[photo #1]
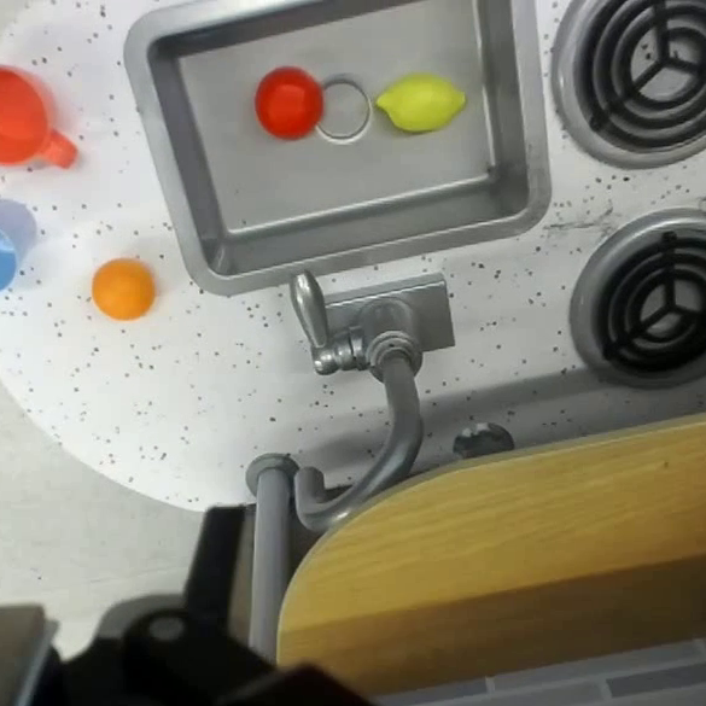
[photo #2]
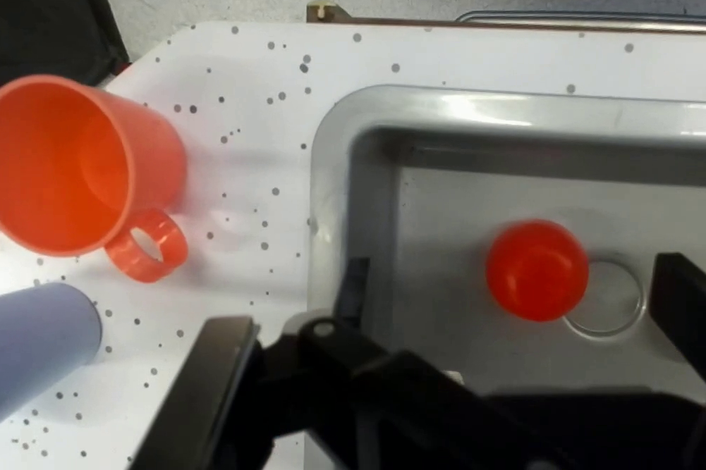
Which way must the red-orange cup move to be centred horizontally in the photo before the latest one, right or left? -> right
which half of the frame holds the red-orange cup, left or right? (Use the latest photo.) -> left
